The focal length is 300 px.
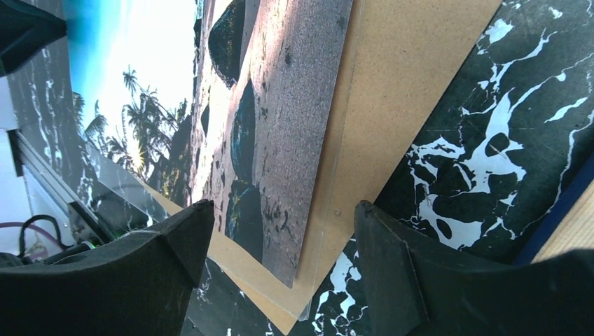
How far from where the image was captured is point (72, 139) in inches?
14.58

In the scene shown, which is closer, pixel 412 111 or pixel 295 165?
pixel 412 111

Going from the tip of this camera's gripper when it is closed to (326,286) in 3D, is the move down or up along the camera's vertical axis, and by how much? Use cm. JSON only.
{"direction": "down", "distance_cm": 5.4}

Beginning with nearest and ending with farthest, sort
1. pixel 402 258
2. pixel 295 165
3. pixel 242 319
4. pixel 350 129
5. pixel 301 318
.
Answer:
pixel 402 258 < pixel 350 129 < pixel 295 165 < pixel 301 318 < pixel 242 319

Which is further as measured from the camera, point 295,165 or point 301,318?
point 301,318

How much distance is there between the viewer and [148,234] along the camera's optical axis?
0.096 m

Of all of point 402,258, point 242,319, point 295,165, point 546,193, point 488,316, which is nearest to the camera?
point 488,316

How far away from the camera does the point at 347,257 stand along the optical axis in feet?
0.566

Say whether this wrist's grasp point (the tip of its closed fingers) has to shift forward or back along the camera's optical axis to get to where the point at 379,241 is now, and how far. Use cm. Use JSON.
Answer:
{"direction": "back", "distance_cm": 4.3}

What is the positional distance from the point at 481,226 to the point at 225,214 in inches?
6.43

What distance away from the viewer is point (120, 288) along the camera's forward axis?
70 mm

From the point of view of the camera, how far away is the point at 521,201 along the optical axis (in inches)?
4.60

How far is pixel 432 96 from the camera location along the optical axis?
0.403ft

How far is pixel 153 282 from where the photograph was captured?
8.7 cm

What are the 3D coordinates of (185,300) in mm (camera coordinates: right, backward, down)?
(-42, -114, 49)

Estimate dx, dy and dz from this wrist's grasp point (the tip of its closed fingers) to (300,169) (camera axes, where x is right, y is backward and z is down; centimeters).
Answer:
(0.9, -2.3, -1.9)

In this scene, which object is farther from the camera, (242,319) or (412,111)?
(242,319)

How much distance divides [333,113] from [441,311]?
10.6 cm

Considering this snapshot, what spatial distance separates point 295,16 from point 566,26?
105mm

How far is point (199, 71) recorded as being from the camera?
199 mm

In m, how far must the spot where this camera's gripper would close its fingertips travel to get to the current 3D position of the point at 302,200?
0.030

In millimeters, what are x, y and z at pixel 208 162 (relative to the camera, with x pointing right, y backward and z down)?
(-65, -220, -6)

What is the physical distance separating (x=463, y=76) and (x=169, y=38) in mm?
186

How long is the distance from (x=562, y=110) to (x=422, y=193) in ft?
0.190

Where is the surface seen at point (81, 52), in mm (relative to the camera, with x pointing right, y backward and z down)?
(-209, -291, -115)

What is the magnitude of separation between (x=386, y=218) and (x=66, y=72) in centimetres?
37.5

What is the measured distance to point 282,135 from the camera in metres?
0.172
